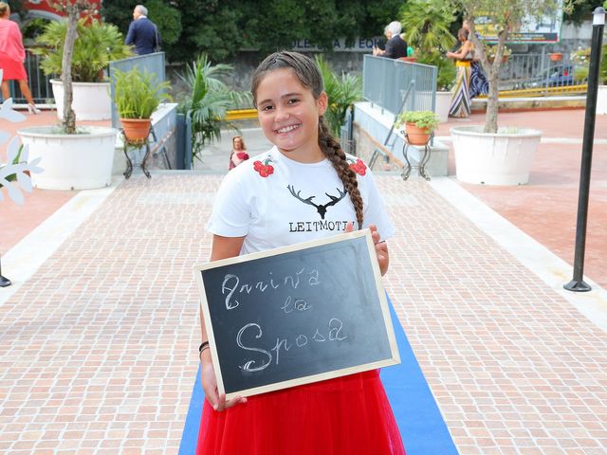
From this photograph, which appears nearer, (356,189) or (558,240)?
(356,189)

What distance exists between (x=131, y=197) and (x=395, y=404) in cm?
596

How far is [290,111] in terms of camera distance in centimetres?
237

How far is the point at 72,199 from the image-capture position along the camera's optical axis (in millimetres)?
9141

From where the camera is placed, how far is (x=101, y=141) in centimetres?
967

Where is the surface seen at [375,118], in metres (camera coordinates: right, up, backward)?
(1.27, 1.92, -14.41)

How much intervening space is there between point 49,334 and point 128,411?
1.31 m

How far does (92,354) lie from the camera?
481 centimetres

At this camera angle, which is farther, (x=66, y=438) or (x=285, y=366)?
(x=66, y=438)

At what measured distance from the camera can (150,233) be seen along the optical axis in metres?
7.75

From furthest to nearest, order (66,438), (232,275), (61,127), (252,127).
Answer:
1. (252,127)
2. (61,127)
3. (66,438)
4. (232,275)

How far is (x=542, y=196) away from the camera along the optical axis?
9688mm

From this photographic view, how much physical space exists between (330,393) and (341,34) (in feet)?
102

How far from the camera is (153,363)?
4.70m

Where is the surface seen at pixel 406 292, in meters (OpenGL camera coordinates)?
(0.77, -0.48, -6.05)

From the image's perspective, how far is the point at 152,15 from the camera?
27984 mm

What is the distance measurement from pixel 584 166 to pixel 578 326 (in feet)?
4.32

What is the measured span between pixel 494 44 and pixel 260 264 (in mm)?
25499

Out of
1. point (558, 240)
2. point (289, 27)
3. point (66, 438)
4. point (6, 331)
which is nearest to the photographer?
point (66, 438)

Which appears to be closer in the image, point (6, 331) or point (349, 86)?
point (6, 331)

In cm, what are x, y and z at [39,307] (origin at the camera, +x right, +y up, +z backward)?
(-183, -55, -562)

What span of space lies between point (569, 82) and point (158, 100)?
18084mm

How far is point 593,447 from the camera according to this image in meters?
3.78
